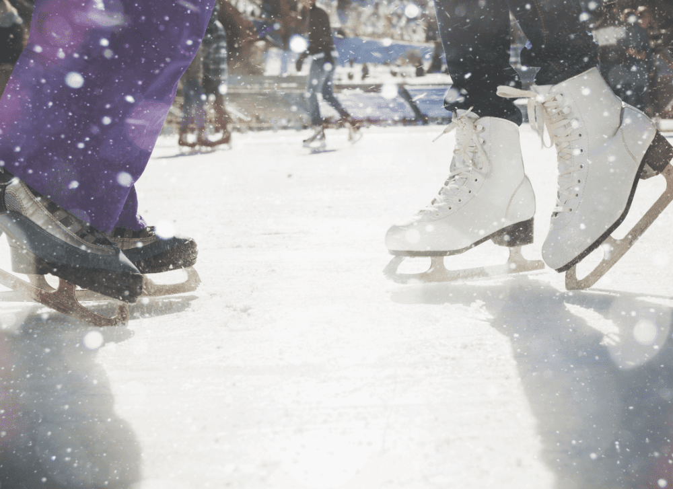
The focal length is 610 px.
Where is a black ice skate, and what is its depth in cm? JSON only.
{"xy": [159, 257], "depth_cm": 101.3}
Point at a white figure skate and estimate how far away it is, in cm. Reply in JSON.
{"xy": [472, 206], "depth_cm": 108.9}
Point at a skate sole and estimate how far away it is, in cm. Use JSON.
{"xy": [497, 237], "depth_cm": 110.4}
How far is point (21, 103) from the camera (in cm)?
87.7
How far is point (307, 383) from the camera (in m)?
0.732
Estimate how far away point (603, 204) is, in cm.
97.5
